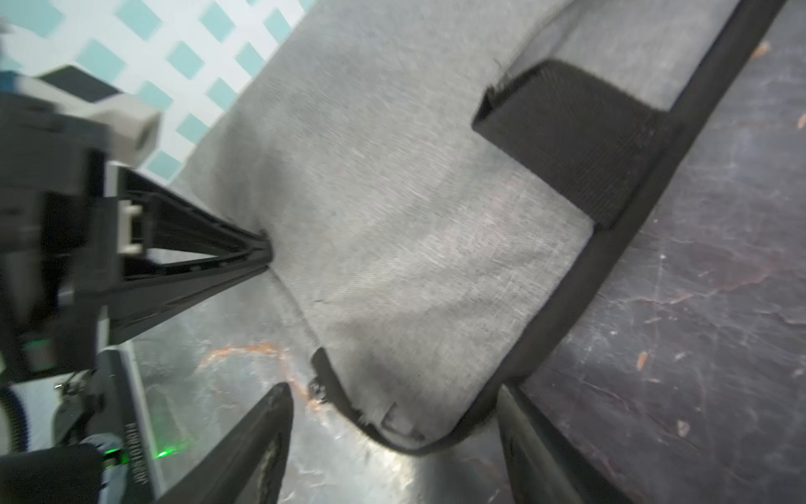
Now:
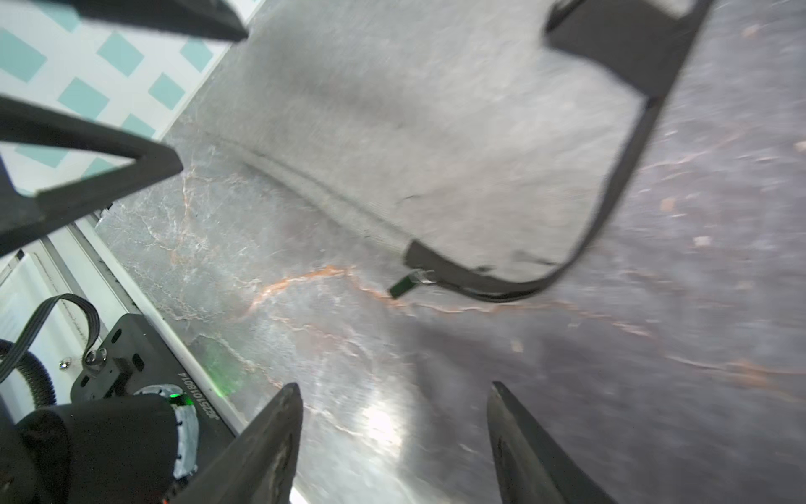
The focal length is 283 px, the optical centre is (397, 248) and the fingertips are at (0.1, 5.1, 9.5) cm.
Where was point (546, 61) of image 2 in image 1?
[484, 157]
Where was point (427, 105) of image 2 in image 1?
[360, 192]
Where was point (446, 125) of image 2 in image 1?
[372, 222]
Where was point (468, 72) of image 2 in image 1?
[405, 158]
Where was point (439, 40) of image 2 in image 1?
[385, 117]
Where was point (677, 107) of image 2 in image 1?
[676, 221]
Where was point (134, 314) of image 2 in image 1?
[112, 350]
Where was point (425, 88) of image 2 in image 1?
[361, 171]
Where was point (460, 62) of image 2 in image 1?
[399, 146]
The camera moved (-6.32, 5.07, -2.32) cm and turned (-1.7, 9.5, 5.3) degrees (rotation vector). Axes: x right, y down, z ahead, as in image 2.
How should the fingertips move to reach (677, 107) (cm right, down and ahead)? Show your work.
Same point in image 1: (676, 221)
Lens distortion: small, but non-square pixels can throw off triangulation
Depth by eye ~ 16.2 cm
Right of the camera ~ 16.1 cm
Down from the camera ~ -7.5 cm
From the fingertips = (right, down, depth) - fingertips = (16.1, -7.5, 16.2) - (0.1, 5.1, 9.5) = (16.0, -12.6, 6.7) cm
Is that point where the fingertips would close? no
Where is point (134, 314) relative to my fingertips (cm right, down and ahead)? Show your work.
Same point in image 1: (112, 350)
Lens distortion: small
Without the rotation = (112, 350) rotated by (1.7, -9.5, -5.3) degrees = (16, 394)
Disparity in x = 16 - 134 = -118 px
Pixels from centre = 16 - 397 = -381 px
Depth = (focal length * move right - pixels from centre * move ahead) / disparity = (283 * (-6.32) - (-381) * (-2.32)) / (-118) = (-1788.56 - 883.92) / (-118) = -2672.48 / (-118) = 22.6 cm
Right of the camera ~ -21.0 cm
Down from the camera ~ 5.0 cm
From the fingertips = (right, down, depth) - fingertips = (-21.0, 5.0, 22.6) - (0.1, 5.1, 9.5) = (-21.1, -0.1, 13.1) cm
Is that point where the fingertips would close? no
